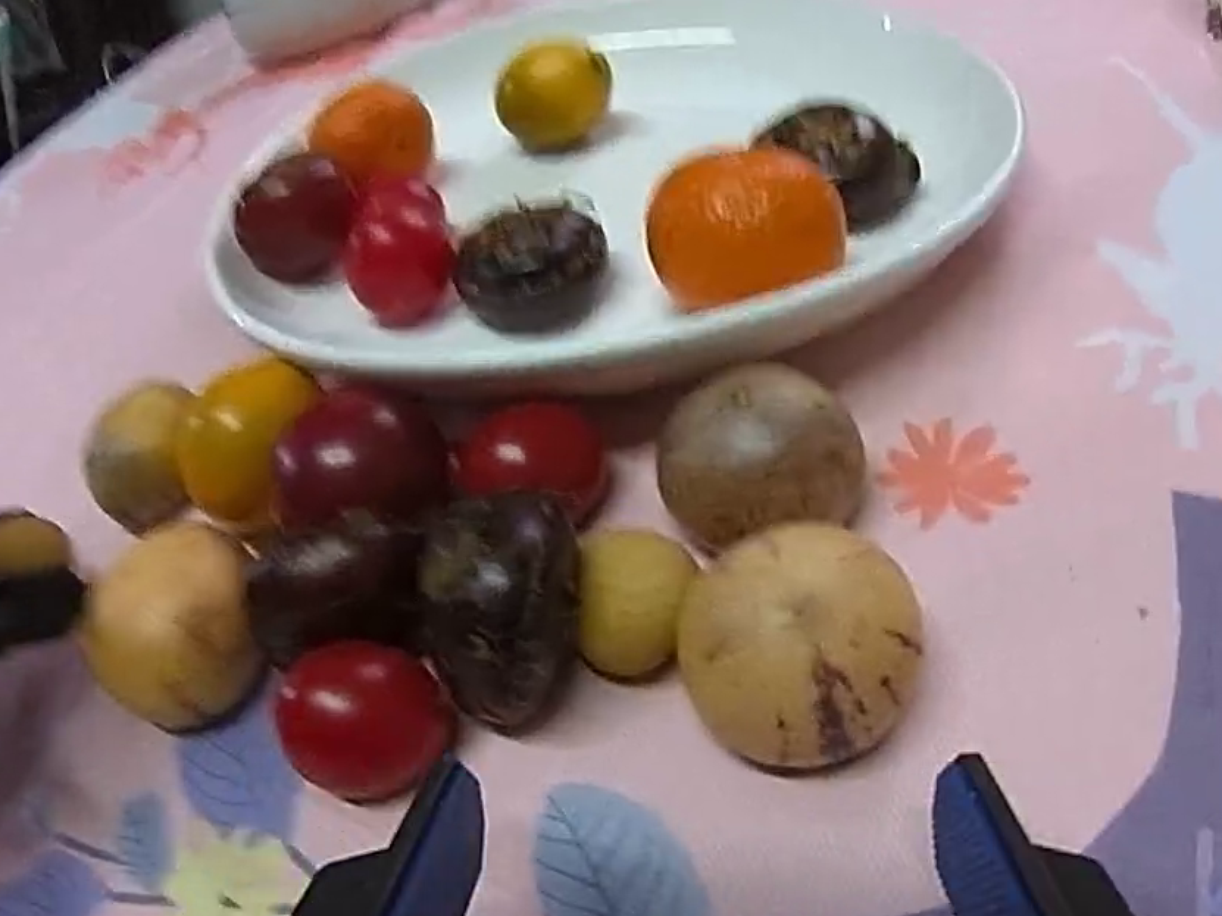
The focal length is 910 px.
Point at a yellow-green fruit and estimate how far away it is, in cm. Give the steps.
Location: (638, 577)
Opposite edges: (639, 530), (639, 678)
Span in pixels = 678 - 530 = 148 px
True span ~ 2.7 cm
Depth = focal length * true span / span in pixels = 910 * 2.7 / 148 = 16.6 cm
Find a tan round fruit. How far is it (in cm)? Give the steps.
Location: (802, 630)
Opposite edges: (690, 696), (915, 599)
Span in pixels = sqrt((915 - 690)**2 + (696 - 599)**2) = 245 px
True span ~ 4.0 cm
Depth = focal length * true span / span in pixels = 910 * 4.0 / 245 = 14.9 cm
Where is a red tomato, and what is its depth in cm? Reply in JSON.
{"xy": [361, 716], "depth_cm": 14.8}
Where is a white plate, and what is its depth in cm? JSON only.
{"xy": [712, 66], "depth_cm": 31.6}
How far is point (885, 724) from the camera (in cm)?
14.5
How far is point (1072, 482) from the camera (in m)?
0.188
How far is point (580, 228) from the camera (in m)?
0.218
